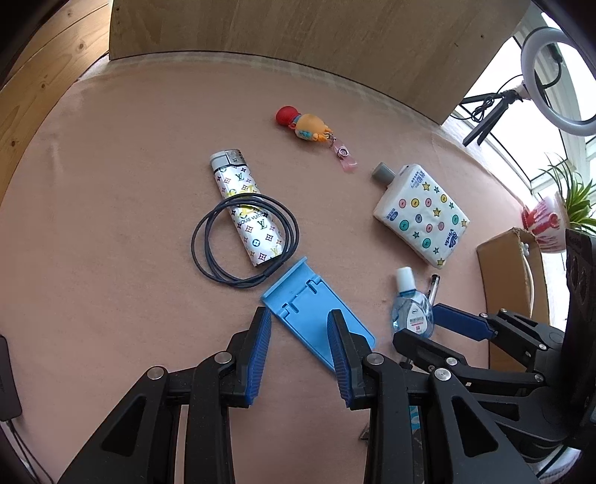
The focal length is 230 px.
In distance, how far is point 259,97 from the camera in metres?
0.18

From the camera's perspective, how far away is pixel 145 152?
12.9 cm

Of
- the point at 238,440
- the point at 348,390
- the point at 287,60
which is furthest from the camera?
the point at 287,60

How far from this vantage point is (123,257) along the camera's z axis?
0.11 metres

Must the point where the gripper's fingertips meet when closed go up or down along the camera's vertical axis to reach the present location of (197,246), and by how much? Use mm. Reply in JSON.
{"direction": "up", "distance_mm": 39}

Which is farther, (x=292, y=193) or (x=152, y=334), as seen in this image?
(x=292, y=193)

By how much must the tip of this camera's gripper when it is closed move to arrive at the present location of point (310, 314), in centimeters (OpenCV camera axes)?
(0.7, 0.1, 0.2)

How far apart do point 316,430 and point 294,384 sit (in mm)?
38

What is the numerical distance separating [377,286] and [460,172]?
0.27 metres

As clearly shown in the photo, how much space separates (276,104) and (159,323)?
0.20 metres

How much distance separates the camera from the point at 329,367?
129mm

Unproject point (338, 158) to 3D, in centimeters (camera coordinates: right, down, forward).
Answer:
(3.4, -8.3, 18.5)

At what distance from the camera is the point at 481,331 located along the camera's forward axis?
0.416 feet

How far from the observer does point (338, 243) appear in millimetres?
159

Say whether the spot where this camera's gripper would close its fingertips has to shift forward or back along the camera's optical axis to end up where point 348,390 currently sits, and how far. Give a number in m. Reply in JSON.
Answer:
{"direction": "back", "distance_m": 0.061}

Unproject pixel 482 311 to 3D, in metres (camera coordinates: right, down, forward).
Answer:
(0.221, 0.069, 0.204)

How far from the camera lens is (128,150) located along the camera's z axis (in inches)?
4.91

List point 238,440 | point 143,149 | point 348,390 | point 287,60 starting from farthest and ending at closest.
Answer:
point 287,60 > point 143,149 > point 238,440 > point 348,390

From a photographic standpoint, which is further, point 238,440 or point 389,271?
point 389,271

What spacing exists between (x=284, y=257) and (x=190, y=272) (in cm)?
5.5

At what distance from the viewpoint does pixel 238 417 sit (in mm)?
105

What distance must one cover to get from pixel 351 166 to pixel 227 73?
0.554 ft

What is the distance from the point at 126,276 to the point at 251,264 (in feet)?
0.26

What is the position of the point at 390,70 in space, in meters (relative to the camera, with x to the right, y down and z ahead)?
(0.131, -0.264, 0.232)

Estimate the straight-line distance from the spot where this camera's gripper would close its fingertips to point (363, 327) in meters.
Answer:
0.05

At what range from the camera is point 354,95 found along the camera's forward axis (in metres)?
0.23

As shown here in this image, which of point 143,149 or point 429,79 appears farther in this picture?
point 429,79
